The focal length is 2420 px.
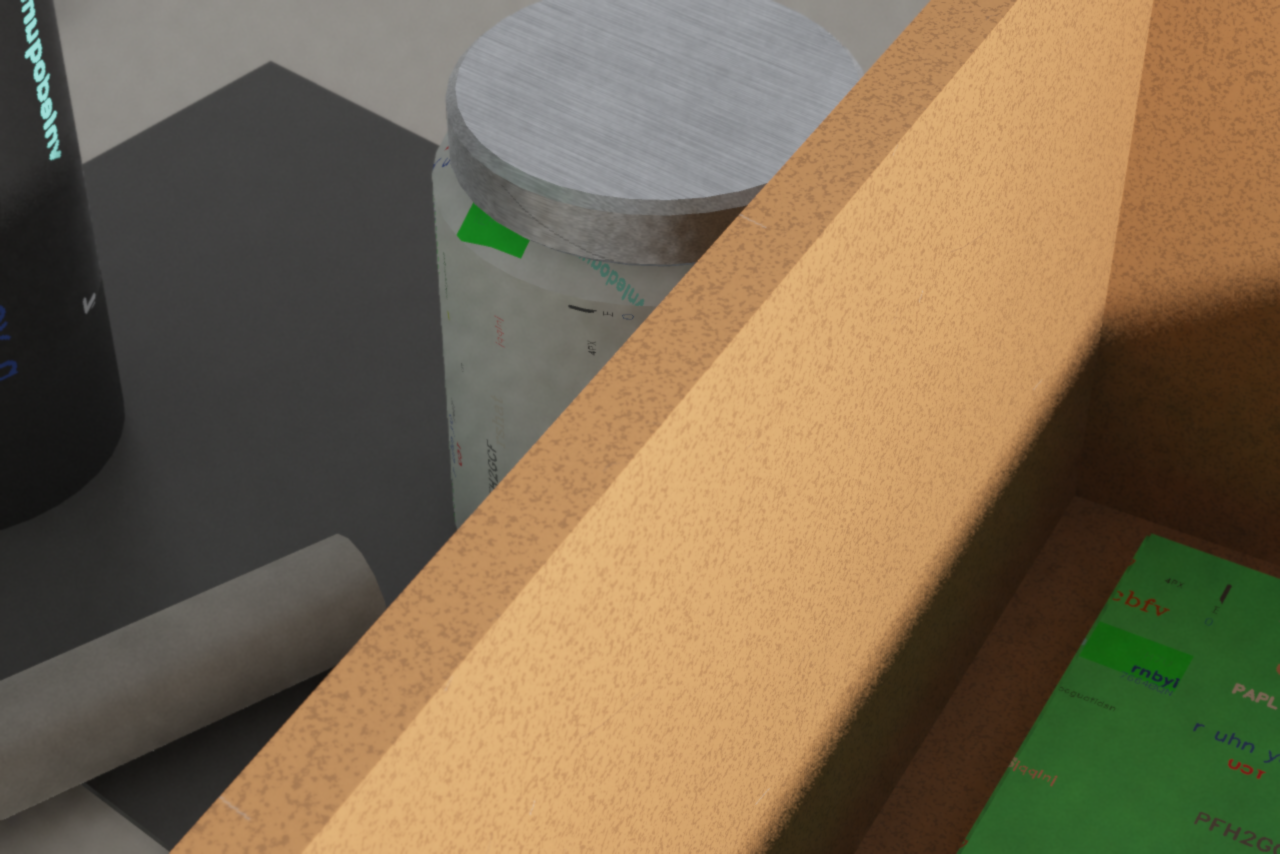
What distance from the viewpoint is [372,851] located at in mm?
265

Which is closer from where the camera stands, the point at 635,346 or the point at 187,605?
the point at 635,346

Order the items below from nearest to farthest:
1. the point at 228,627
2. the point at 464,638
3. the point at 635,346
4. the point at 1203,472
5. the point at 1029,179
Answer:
the point at 464,638 < the point at 635,346 < the point at 1029,179 < the point at 228,627 < the point at 1203,472

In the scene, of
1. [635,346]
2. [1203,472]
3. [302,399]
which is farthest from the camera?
[302,399]

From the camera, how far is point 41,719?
46.2 centimetres

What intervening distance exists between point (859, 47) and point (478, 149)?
0.874ft

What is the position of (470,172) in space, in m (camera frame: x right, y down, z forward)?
(-0.032, -0.048, 0.456)

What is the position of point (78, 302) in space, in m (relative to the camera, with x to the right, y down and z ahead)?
(-0.122, -0.027, 0.525)

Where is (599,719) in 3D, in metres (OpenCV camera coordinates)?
(-0.005, 0.038, 0.315)

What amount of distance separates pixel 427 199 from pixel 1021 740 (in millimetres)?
233

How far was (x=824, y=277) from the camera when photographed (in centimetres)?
33.9

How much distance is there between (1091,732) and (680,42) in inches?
6.19

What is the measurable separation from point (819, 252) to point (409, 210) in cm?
30.9

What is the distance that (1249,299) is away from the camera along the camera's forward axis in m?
0.488

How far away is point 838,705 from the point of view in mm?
419

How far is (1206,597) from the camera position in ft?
1.638

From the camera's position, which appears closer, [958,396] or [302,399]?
[958,396]

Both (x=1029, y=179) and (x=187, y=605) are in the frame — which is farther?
(x=187, y=605)

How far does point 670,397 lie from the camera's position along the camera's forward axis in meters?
0.306

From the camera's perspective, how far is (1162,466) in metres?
0.524

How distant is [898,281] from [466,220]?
0.389ft

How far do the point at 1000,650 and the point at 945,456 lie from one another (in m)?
0.088

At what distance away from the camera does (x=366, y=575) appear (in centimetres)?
49.2
